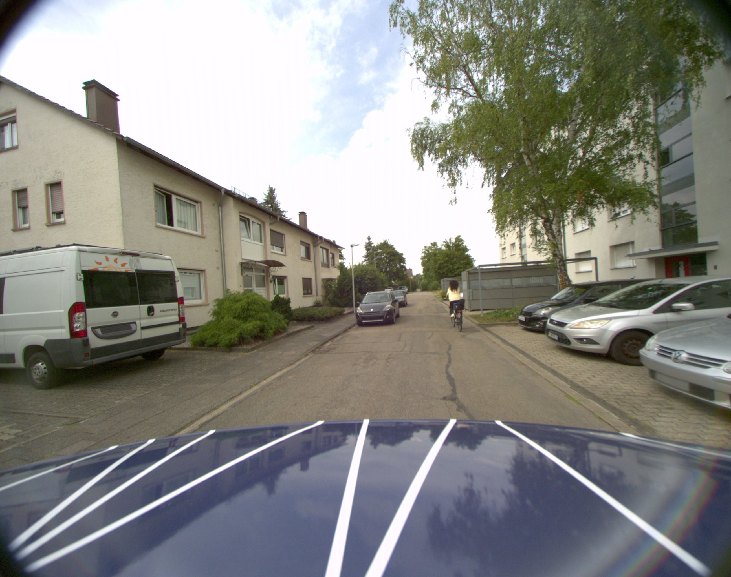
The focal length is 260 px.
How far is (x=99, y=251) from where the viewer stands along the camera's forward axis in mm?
7656

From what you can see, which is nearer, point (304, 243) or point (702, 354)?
point (702, 354)

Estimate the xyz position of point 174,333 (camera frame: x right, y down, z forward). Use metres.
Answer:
(-4.48, 0.97, 5.96)

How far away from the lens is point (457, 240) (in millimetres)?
33562

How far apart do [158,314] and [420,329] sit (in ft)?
27.1

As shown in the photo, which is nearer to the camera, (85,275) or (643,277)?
(85,275)

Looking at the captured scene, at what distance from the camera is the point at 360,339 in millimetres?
8858

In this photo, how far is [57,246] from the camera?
314 inches

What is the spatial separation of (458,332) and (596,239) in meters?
13.9

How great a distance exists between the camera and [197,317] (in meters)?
9.98

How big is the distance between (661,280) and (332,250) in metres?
22.4

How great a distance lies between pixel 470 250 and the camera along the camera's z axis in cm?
3361

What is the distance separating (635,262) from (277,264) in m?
18.5

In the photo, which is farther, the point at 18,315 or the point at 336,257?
the point at 336,257

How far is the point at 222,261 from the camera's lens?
11202mm

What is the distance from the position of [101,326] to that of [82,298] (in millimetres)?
556

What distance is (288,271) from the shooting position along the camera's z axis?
16921 millimetres

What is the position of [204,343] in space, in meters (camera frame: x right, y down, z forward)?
(-4.52, 1.44, 7.14)

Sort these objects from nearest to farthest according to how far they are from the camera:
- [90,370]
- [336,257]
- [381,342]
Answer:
[90,370], [381,342], [336,257]

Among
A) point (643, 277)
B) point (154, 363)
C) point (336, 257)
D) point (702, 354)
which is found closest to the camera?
point (702, 354)

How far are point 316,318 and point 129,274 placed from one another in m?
7.42

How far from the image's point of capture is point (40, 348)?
430 centimetres

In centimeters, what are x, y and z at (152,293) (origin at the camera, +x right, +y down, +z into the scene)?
(-467, 4, 559)
